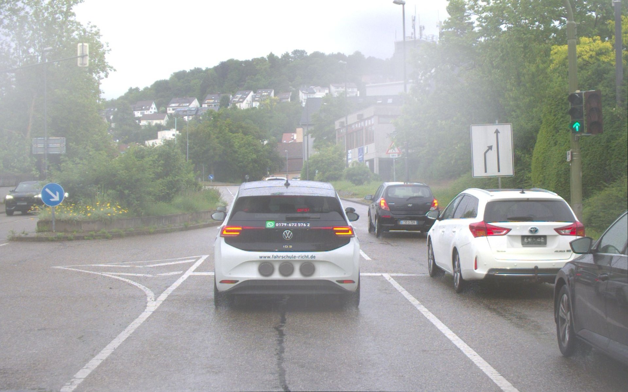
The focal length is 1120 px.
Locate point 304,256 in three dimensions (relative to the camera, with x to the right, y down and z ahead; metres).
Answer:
(-0.08, 0.72, 12.64)

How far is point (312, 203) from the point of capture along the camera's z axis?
12.9m

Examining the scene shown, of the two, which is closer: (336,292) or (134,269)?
(336,292)

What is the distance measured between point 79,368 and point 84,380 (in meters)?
0.59

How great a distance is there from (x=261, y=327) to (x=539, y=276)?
157 inches

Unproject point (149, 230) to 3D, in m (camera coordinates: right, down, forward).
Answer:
(-4.29, 1.00, 29.67)

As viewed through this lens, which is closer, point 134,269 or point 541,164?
point 134,269

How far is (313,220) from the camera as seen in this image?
41.9 feet

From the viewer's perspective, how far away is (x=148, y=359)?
9683 millimetres

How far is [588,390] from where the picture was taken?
8.49 m

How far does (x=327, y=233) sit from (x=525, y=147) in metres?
21.5

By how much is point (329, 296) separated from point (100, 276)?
637 centimetres

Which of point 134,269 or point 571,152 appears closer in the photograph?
point 134,269

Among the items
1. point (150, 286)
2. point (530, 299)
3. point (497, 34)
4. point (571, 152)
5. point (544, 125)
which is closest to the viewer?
point (530, 299)

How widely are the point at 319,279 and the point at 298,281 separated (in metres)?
0.23

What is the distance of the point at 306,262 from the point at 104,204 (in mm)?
17959

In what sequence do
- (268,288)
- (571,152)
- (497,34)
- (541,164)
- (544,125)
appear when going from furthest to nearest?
(497,34) > (544,125) > (541,164) > (571,152) > (268,288)

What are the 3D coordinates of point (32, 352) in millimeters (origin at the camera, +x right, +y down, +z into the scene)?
(-2549, 1458, 10238)

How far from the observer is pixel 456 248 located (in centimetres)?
1625

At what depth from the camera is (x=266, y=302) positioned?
1267 centimetres

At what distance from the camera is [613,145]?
976 inches

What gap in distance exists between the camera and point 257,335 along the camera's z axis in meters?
12.7

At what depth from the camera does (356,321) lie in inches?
497
